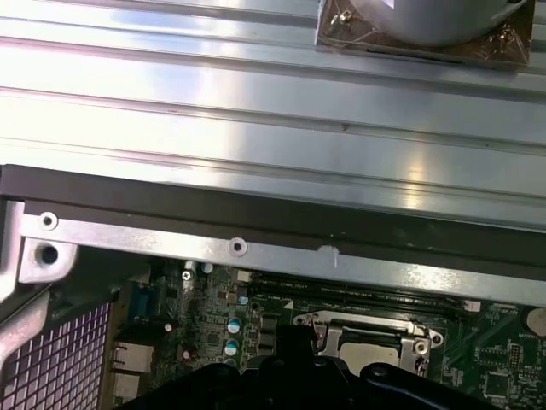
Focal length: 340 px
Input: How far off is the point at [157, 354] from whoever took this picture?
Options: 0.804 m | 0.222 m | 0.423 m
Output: 0.222 m
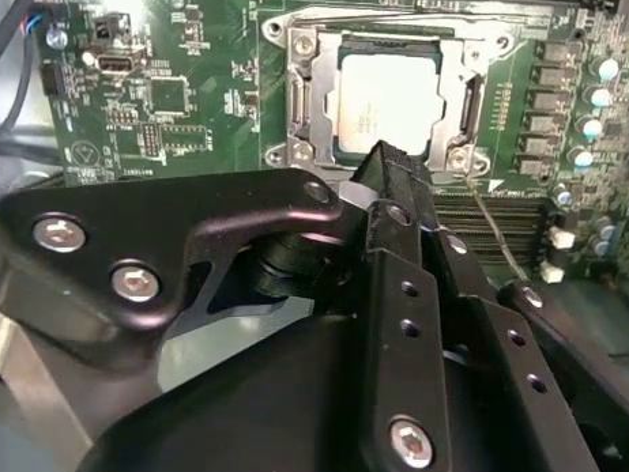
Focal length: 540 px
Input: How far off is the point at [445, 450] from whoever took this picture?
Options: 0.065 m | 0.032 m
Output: 0.065 m
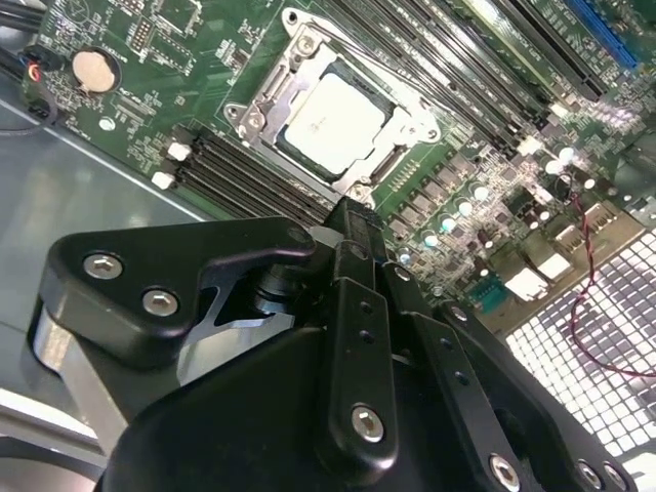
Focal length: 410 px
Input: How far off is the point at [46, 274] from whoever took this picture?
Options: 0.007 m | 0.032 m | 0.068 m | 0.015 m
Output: 0.068 m
